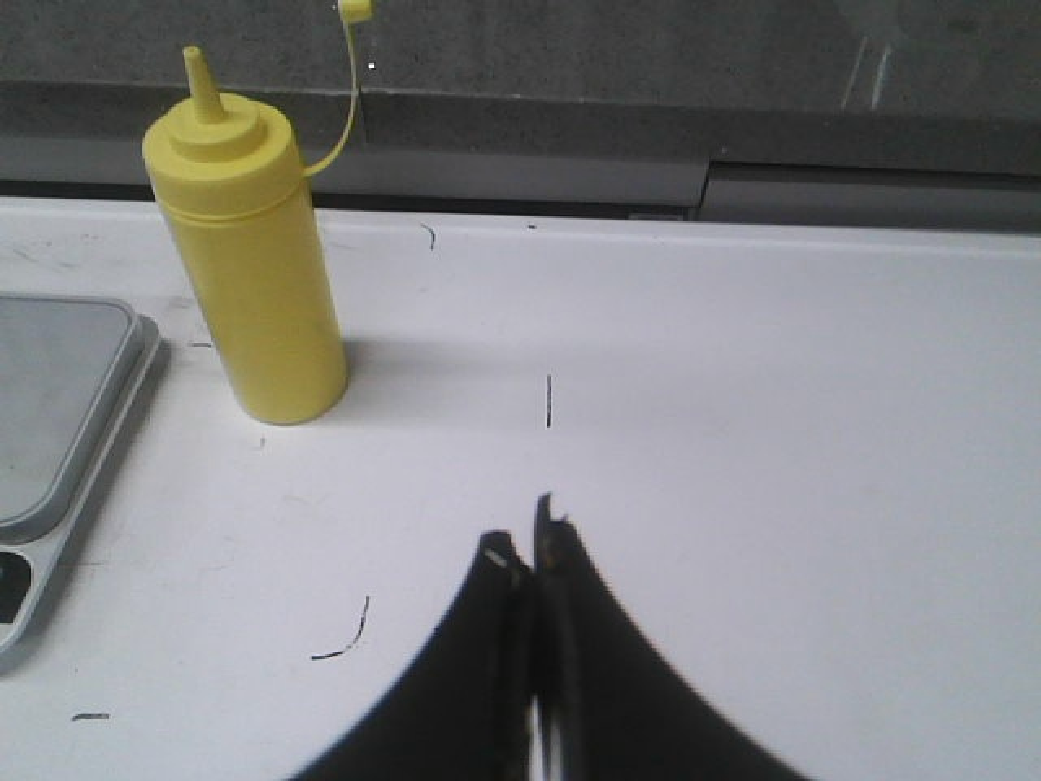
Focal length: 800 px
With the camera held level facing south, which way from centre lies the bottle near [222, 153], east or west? east
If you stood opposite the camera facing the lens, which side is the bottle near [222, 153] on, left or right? right
